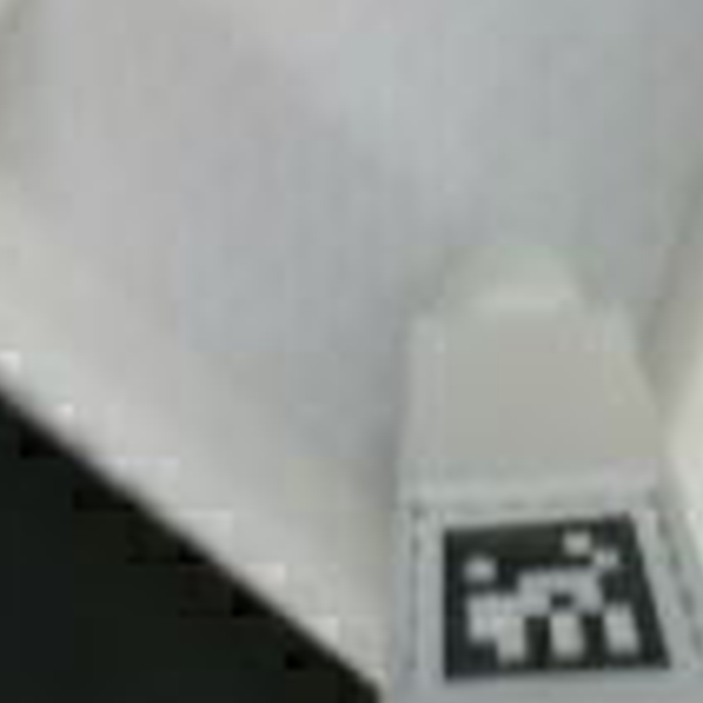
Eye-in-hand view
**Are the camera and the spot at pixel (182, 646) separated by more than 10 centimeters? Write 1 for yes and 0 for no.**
1

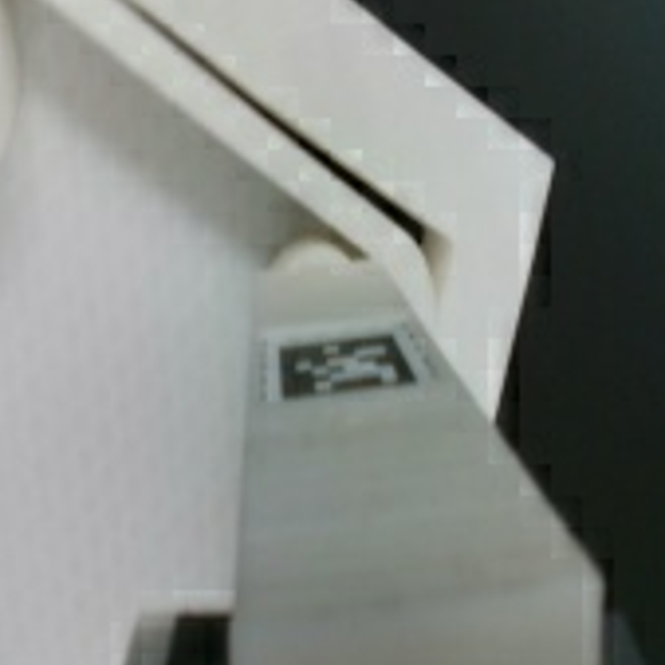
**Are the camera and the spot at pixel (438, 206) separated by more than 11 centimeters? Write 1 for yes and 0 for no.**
1

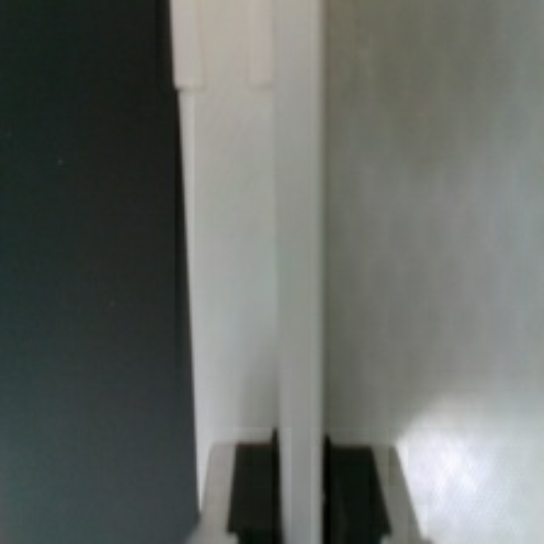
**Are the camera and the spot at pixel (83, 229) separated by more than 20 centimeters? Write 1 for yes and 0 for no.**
0

